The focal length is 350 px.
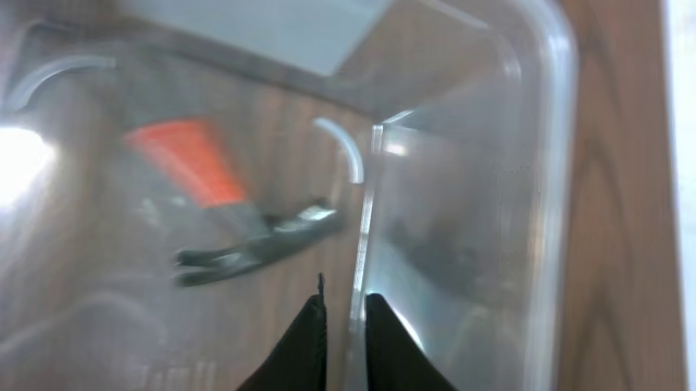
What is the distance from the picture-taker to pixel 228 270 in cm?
15.9

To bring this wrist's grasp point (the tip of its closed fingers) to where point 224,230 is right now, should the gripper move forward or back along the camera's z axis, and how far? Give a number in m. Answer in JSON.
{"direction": "forward", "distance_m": 0.065}

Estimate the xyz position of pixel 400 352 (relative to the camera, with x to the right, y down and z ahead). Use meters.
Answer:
(0.010, 0.028, 0.062)

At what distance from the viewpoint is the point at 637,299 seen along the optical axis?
0.855ft

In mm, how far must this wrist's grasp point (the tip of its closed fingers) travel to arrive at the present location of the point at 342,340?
90

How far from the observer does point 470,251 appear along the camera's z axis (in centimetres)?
20.7

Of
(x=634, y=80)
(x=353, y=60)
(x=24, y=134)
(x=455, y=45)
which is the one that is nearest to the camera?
(x=24, y=134)

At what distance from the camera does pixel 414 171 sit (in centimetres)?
19.7

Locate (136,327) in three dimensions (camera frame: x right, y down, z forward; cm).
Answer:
(-8.6, 5.5, 14.5)

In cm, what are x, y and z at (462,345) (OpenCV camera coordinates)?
(6.7, 8.7, 20.0)

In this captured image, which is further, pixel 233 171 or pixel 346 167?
pixel 346 167

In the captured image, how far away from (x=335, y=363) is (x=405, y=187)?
98 millimetres

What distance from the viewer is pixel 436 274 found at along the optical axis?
0.649 feet

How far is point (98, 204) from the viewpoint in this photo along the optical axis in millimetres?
143

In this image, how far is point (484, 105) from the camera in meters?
0.218

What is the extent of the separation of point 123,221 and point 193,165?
3.6cm

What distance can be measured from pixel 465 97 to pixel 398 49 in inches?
2.00

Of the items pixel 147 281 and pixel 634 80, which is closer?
pixel 147 281

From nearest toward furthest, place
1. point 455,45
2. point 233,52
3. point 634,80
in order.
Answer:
point 233,52, point 455,45, point 634,80

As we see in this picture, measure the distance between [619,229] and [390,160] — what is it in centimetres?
19.5

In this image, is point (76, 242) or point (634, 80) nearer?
point (76, 242)

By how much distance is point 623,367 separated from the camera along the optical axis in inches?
9.87

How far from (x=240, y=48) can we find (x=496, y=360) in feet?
0.729

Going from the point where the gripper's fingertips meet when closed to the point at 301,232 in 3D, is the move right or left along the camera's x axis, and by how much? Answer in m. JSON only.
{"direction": "left", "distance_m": 0.021}

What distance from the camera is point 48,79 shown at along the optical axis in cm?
13.9

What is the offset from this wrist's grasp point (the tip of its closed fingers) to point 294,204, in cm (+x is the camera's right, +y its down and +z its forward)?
(-2.4, -3.0, 7.7)

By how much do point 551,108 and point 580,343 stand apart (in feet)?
0.529
